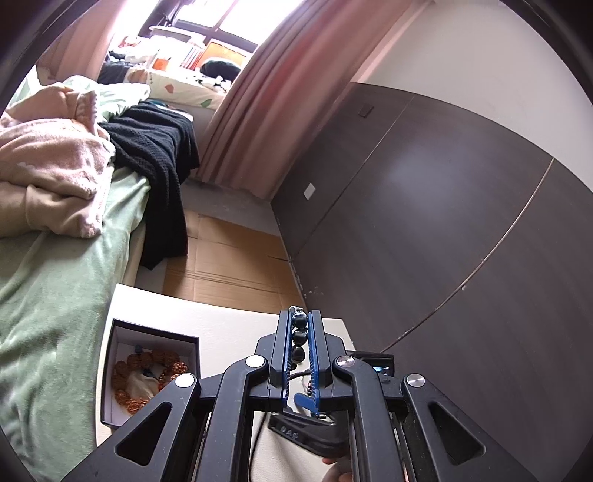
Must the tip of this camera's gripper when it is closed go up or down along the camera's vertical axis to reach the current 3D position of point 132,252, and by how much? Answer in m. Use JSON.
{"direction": "up", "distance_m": 0.050}

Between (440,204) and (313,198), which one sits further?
(313,198)

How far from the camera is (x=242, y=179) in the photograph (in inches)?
60.62

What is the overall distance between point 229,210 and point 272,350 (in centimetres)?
144.8

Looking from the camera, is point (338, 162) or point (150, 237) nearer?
point (150, 237)

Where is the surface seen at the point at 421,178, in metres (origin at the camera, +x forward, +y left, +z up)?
(0.744, -0.470, 0.302)

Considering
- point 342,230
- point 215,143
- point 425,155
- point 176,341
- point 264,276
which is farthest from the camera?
point 215,143

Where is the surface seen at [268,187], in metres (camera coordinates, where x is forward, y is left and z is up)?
(1.619, 0.220, 0.522)

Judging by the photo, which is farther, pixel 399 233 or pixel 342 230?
pixel 342 230

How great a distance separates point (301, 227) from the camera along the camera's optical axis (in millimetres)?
1346

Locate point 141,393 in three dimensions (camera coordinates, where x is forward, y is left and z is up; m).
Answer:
(0.163, 0.162, -0.140)

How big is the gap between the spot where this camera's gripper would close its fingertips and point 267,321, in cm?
26.2

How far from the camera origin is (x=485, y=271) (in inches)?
19.61

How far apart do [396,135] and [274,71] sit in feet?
2.68

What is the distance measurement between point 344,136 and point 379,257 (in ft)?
2.62

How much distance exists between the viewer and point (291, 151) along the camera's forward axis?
4.763ft

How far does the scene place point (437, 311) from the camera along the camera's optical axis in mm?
603

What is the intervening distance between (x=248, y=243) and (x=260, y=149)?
2.180 feet

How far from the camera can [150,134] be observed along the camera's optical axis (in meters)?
0.60

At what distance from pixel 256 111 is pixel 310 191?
2.077 feet

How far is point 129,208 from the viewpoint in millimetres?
381

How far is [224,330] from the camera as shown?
0.32 metres

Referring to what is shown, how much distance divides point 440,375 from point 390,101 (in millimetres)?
1260

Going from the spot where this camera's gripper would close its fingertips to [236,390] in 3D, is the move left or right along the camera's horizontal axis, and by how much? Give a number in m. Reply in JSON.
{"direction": "left", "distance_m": 0.019}

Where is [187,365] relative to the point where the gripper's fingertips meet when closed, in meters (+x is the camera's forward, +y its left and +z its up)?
(0.091, 0.128, -0.089)

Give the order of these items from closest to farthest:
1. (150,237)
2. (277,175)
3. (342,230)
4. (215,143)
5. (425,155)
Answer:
(150,237) < (425,155) < (342,230) < (215,143) < (277,175)

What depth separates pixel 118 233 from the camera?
0.32 metres
